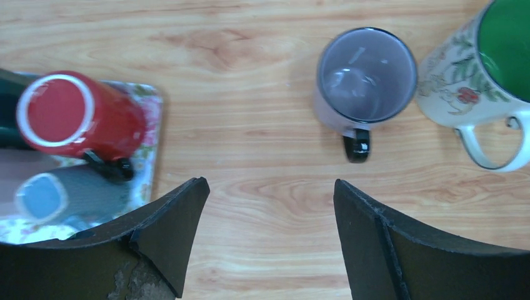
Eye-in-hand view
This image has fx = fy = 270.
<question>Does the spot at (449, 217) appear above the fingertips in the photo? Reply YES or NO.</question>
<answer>NO.</answer>
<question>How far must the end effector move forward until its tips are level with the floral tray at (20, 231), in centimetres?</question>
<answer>Depth-wise, along the approach, the floral tray at (20, 231) lies in front of the fingers by 5.0 cm.</answer>
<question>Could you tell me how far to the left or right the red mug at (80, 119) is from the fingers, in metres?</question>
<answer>Measured left/right from the fingertips, the red mug at (80, 119) sits 0.175 m to the left.</answer>
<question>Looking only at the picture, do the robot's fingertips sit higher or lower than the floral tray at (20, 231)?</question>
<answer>In the picture, the robot's fingertips appear higher than the floral tray at (20, 231).</answer>
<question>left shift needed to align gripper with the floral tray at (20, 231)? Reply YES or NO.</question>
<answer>YES</answer>
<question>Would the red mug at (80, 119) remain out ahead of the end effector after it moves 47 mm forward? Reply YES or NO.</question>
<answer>YES</answer>
